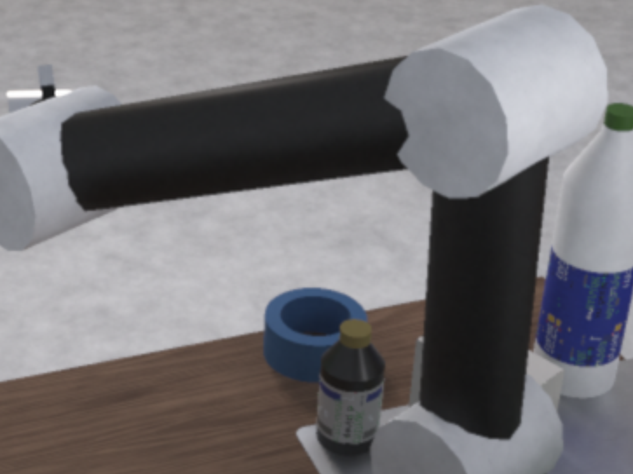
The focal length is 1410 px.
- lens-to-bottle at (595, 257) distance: 1.4m
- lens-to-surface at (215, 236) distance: 2.9m
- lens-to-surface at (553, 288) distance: 1.4m
